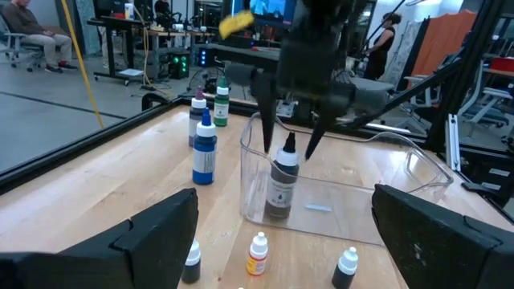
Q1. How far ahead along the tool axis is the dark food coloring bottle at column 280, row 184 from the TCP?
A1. Roughly 18.6 cm ahead of the tips.

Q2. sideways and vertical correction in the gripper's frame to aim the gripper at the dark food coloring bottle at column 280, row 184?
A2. The gripper should go 1.5 cm to the right and 9.6 cm down.

